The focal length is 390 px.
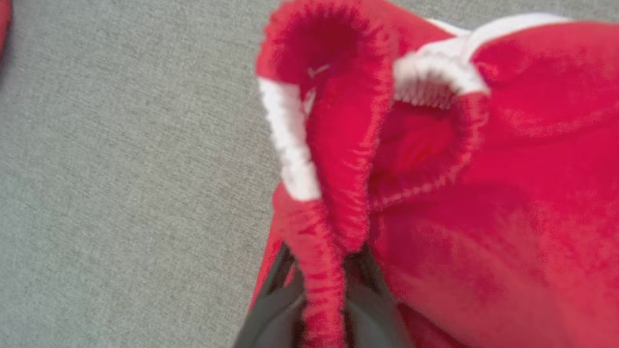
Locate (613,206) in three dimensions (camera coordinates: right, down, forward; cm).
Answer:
(10.3, 1.1, 13.0)

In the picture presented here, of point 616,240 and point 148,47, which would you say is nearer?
point 616,240

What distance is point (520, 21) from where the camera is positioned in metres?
0.139

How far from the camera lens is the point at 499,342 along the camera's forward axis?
0.133 metres

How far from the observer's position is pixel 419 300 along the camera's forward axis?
0.464 ft

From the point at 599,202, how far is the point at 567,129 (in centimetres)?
2.7

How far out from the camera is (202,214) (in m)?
0.172

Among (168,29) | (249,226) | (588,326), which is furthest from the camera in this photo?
(168,29)

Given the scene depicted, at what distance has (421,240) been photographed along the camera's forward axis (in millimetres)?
144

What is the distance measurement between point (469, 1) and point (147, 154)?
151 millimetres

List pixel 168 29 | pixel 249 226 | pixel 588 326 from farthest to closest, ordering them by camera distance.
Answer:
pixel 168 29
pixel 249 226
pixel 588 326

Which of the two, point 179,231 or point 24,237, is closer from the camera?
point 179,231

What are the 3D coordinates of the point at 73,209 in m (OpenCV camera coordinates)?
(-0.121, 0.018, 0.196)

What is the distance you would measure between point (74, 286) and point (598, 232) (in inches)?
9.07

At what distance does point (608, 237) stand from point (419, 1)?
0.358 feet

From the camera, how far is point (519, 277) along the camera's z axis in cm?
13.5

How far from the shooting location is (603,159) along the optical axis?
0.132m

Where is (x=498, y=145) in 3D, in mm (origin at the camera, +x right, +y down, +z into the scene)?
(66, -10, 138)

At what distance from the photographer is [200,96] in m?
0.179

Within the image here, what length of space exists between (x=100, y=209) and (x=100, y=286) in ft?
0.124

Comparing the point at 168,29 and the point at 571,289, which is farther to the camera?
the point at 168,29

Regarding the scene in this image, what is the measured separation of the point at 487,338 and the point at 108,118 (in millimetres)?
194

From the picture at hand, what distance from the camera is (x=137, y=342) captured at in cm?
17.8
